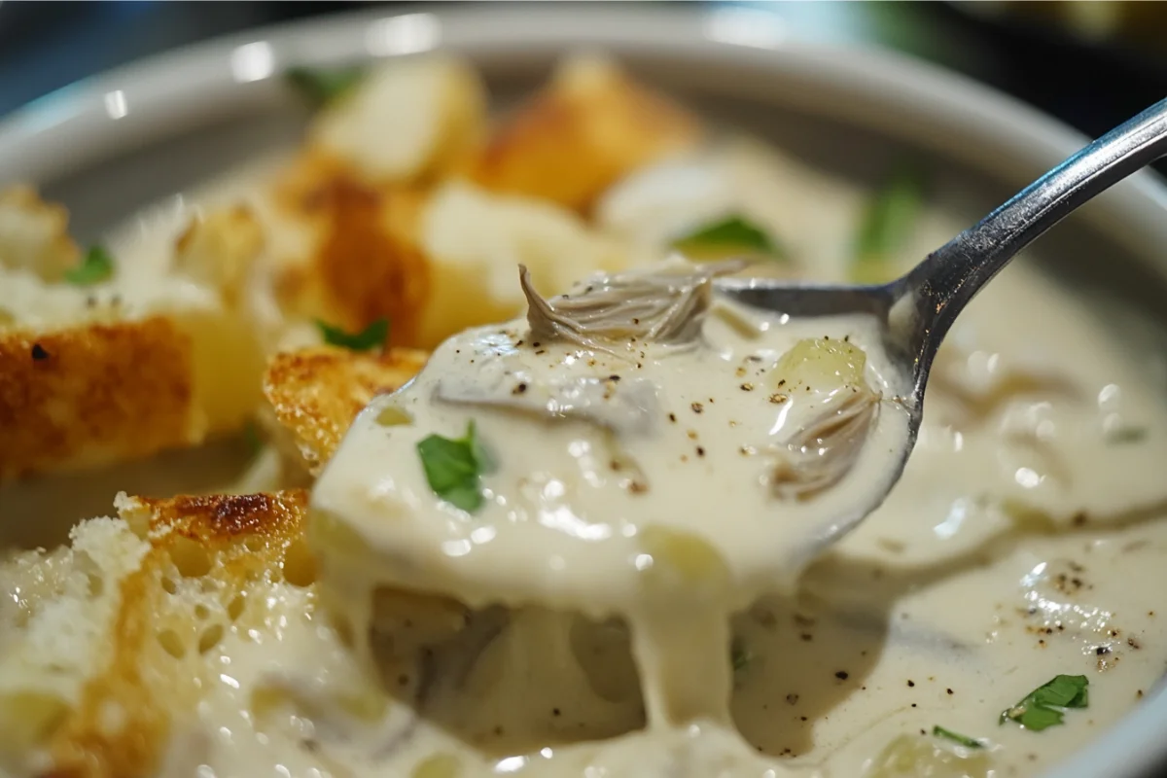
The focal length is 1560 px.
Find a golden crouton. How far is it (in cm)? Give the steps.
Location: (583, 136)
Opposite edges: (471, 171), (681, 109)
Span in the image = sqrt((681 - 471)**2 + (171 - 109)**2) = 219 px
Actual span ~ 3.1 cm
Depth = focal length * actual span / span in the image = 1560 * 3.1 / 219 = 22.1 cm
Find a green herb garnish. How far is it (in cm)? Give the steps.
Location: (887, 226)
Opposite edges: (863, 282), (914, 165)
Span in the image = sqrt((914 - 863)**2 + (282 - 165)**2) = 128 px
Actual span ~ 1.7 cm
Depth = focal length * actual span / span in the image = 1560 * 1.7 / 128 = 20.7 cm
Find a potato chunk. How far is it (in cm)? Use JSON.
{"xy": [822, 366], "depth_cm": 15.1}
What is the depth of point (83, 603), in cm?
14.1
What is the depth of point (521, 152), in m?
0.216
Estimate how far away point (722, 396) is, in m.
0.148
